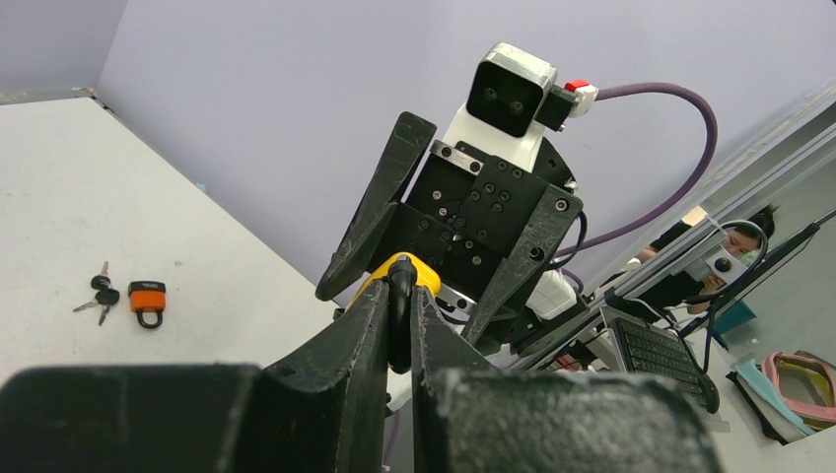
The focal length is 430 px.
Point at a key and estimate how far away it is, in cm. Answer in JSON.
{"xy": [100, 283], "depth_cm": 59.1}
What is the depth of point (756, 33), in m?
0.623
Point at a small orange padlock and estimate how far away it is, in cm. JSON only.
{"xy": [146, 291], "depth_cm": 61.0}
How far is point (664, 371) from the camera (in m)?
0.728
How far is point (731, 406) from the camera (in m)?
2.263
